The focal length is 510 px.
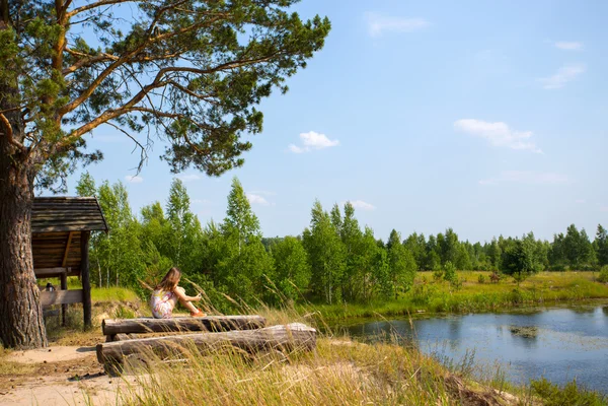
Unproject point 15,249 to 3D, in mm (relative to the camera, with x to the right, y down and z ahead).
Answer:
(-5392, 862, 9602)

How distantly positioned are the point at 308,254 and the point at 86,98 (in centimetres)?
2325

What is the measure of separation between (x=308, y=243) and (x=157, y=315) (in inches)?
1019

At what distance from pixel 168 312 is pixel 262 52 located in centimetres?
567

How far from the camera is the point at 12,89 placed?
375 inches

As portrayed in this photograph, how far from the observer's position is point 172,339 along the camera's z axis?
19.7 feet

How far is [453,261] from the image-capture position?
5453cm

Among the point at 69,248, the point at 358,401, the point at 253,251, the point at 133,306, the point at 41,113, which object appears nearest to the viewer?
the point at 358,401

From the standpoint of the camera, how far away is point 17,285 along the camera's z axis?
31.3 feet

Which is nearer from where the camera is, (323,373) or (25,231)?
(323,373)

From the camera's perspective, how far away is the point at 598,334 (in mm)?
19797

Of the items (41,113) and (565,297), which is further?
(565,297)

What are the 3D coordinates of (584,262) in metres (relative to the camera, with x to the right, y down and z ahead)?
(31.01, 6.56, 56.81)

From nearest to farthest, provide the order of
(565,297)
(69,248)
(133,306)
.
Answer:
(69,248), (133,306), (565,297)

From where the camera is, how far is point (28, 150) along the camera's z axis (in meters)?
9.82

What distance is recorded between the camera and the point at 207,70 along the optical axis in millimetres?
11102

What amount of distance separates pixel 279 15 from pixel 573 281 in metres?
35.5

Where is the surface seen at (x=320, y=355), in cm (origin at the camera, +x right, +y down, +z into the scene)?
(17, 157, 530)

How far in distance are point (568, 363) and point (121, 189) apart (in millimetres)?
29610

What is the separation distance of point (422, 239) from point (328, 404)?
204 feet

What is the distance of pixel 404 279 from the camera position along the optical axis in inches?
1326

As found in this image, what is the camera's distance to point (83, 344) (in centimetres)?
1023

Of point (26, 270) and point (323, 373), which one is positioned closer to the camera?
point (323, 373)
